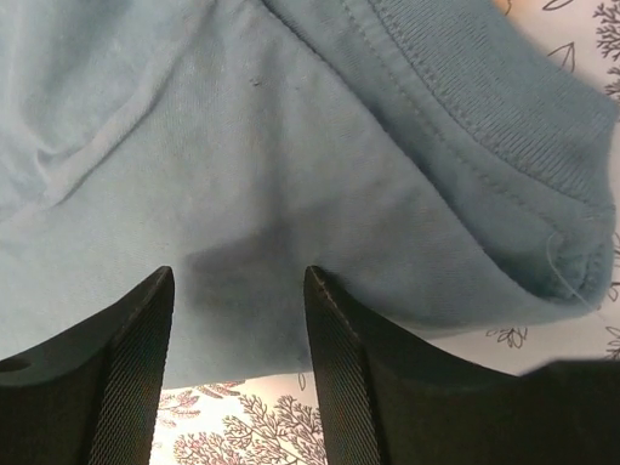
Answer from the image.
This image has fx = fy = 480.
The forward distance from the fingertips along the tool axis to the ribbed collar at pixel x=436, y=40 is 22 millimetres.
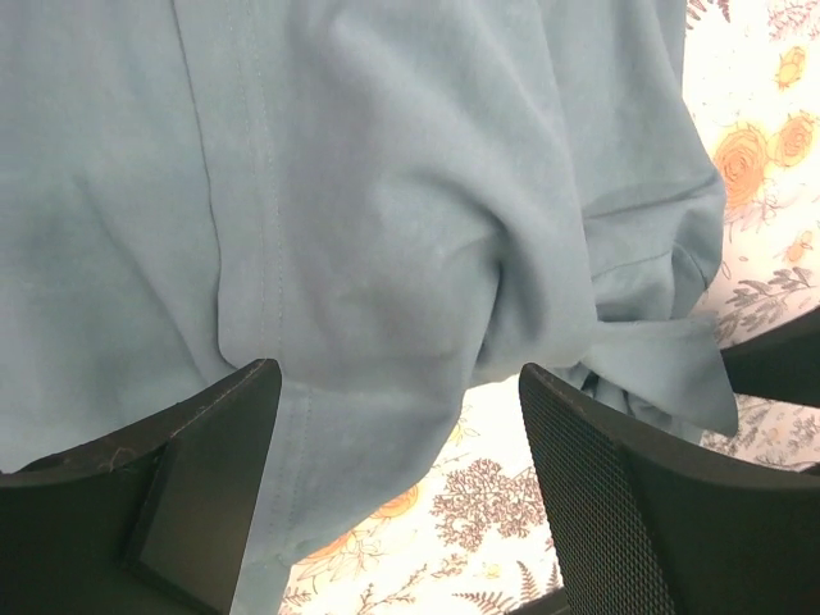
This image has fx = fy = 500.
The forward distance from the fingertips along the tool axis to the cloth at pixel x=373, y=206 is 56 millimetres.
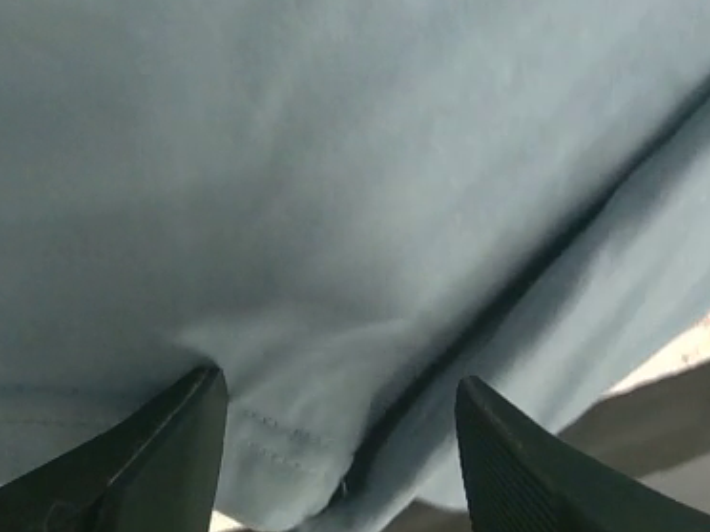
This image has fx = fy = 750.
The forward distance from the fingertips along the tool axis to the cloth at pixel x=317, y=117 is 14 millimetres.
